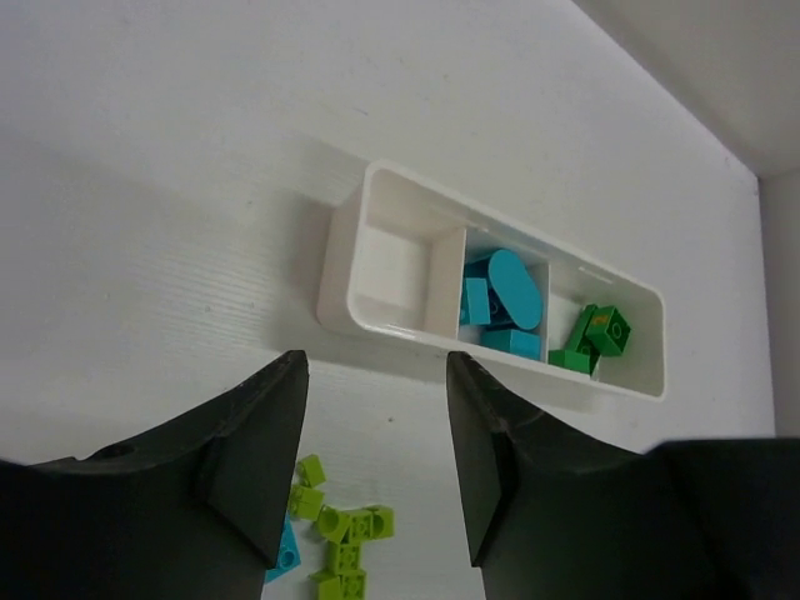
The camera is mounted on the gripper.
<question>To the gripper's fingertips, which is closer: the green lego near [609, 330] or the green brick near [343, 555]?</question>
<answer>the green brick</answer>
<question>Using the green lego near [609, 330] as the anchor, which vertical direction in the image is the white tray near [404, 231]? Answer up or down.</question>
<answer>up</answer>
<question>Will the fingertips stop short of the white tray near [404, 231] if the gripper is pushed forward 40 centimetres?</question>
<answer>no</answer>
<question>To end up at the white tray near [404, 231], should the green lego near [609, 330] be nudged left or right?</question>
<answer>left</answer>
